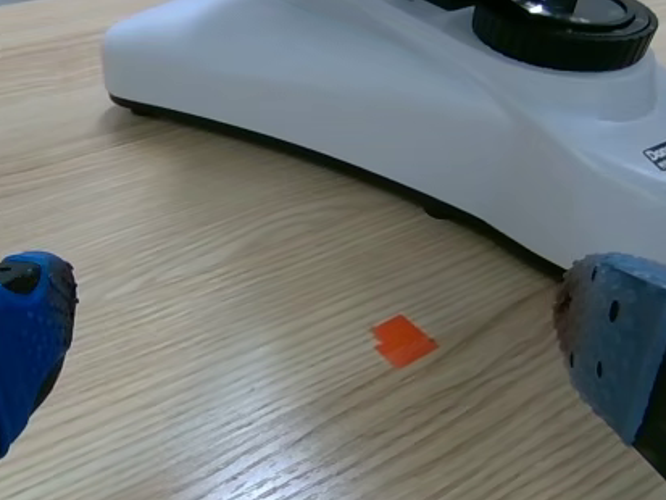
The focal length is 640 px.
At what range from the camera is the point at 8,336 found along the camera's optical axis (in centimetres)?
9.1

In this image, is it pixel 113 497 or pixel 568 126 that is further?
pixel 568 126

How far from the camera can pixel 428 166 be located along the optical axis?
10.42 inches

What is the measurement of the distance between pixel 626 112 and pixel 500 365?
0.330 ft

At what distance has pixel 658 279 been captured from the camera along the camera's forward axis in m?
0.094

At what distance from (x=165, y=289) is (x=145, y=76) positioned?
4.85 inches

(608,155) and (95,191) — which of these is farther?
(95,191)

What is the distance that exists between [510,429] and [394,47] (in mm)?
156

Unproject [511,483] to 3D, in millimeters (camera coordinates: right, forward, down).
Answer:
(53, 189, 69)

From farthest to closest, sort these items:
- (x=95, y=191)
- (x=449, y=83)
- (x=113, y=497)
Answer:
(x=95, y=191)
(x=449, y=83)
(x=113, y=497)

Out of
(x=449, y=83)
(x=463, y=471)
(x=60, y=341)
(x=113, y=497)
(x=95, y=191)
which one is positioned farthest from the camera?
(x=95, y=191)

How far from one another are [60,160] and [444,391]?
0.678ft

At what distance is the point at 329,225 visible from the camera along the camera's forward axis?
0.902 feet

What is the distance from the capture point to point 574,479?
193mm

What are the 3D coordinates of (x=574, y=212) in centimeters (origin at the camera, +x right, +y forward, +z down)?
(8.3, 23.1, -1.3)

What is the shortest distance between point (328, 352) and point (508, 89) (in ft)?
0.373

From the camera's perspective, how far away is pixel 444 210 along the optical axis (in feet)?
0.920

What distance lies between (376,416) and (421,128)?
117mm

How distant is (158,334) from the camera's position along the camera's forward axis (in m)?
0.218

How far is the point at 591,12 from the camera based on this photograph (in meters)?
0.243

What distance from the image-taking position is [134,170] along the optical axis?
294 millimetres

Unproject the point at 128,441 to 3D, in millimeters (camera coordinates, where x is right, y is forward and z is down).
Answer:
(-62, 184, 58)
